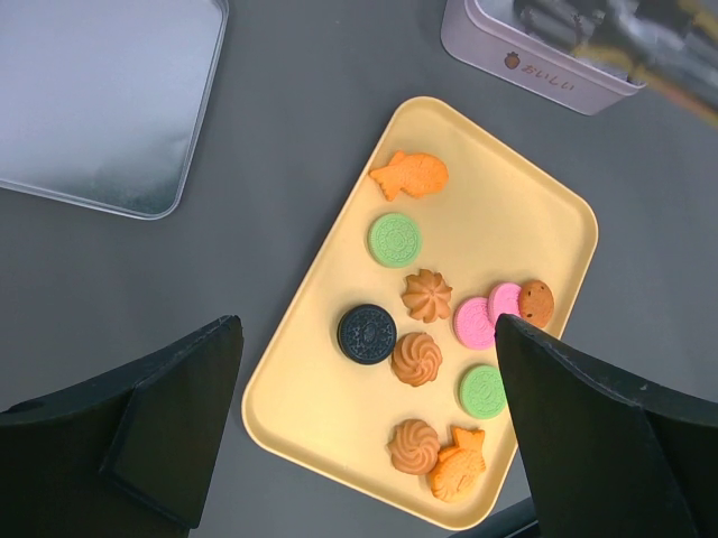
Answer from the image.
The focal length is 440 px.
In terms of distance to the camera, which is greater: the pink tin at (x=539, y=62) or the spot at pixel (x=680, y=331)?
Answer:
The spot at pixel (x=680, y=331).
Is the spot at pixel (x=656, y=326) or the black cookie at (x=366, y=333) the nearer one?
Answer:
The black cookie at (x=366, y=333).
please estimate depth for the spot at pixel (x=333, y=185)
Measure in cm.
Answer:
34.5 centimetres.
